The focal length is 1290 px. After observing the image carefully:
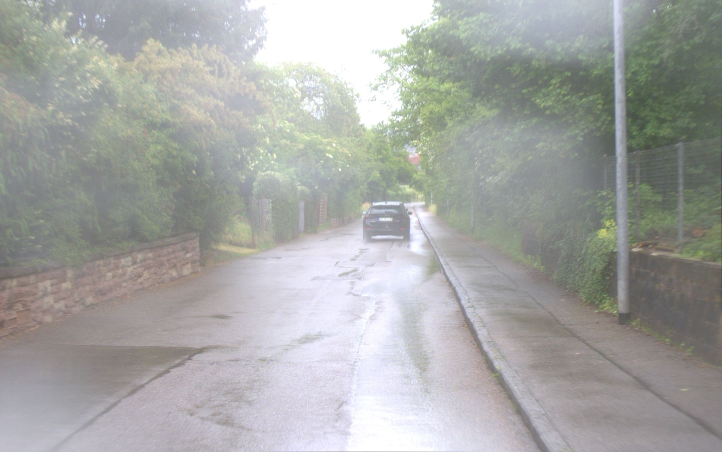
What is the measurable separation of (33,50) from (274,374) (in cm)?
546

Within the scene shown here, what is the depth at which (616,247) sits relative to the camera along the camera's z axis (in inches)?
637

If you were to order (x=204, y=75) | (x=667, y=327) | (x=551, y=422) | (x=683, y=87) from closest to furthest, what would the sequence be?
(x=551, y=422) → (x=667, y=327) → (x=683, y=87) → (x=204, y=75)

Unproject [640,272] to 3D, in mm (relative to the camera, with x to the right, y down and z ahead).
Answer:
(3141, 569, 14356)

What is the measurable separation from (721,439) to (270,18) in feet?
65.7

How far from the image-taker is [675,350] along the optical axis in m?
12.0

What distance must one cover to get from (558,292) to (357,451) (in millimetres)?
11867

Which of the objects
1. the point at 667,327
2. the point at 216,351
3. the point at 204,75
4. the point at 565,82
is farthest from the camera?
the point at 204,75

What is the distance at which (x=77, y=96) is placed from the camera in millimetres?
14992

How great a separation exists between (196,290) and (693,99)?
29.3 ft

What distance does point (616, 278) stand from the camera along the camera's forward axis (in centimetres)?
1599

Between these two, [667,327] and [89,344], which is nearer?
[667,327]

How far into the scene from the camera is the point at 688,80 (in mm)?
20456

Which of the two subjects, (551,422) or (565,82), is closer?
(551,422)

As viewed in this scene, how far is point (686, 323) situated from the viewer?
11.9 meters

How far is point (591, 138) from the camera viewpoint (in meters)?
17.2

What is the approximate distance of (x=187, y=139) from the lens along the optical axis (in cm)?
2253

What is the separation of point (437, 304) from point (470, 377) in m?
8.05

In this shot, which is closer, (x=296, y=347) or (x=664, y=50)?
(x=296, y=347)

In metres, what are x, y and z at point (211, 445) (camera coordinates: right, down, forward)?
(-0.95, 1.43, 8.32)

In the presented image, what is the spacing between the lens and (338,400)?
10.2 metres

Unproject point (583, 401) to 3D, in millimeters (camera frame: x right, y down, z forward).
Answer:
(1592, 1269, 9147)

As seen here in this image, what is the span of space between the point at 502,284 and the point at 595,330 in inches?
296
